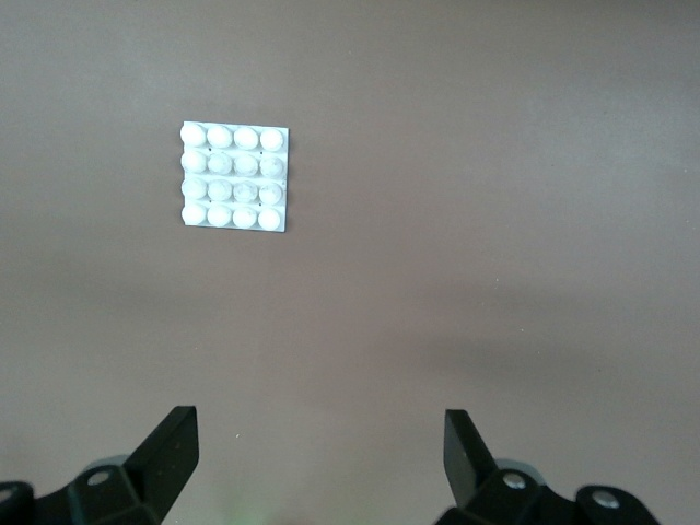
Say how far the spot at pixel x=609, y=359 is from the spot at pixel x=661, y=492. Use cm.
approx 22.9 cm
How far from the spot at pixel x=28, y=184 is the spot at pixel x=371, y=102? Use cm.
roughly 44.5 cm
i need the depth for the spot at pixel x=371, y=102
Use cm.
About 50.9 cm from the camera.
distance the spot at pixel x=181, y=242 and the spot at pixel x=322, y=324
Use cm.
Roughly 21.3 cm.
How far away does the spot at pixel x=181, y=242 sit from the point where this was shot? Use cm.
It's 54.8 cm away.
Camera distance of the spot at pixel x=661, y=492? Use cm.
Roughly 61.1 cm from the viewpoint.
depth from camera for the spot at pixel x=609, y=359
Use cm.
The camera is 57.1 cm from the spot at pixel x=609, y=359.
